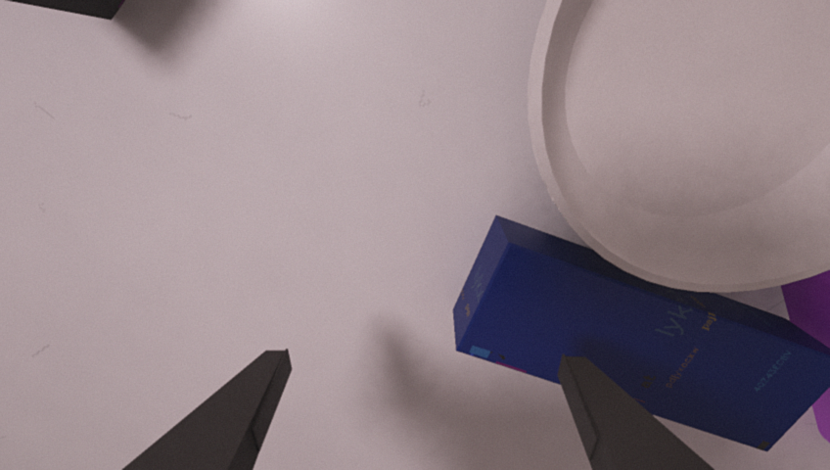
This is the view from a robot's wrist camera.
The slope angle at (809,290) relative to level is 90 deg.
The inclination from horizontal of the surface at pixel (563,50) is 41 deg.
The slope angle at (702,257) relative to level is 62 deg.
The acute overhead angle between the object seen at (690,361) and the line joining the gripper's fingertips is 19 deg.
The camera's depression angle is 69 deg.
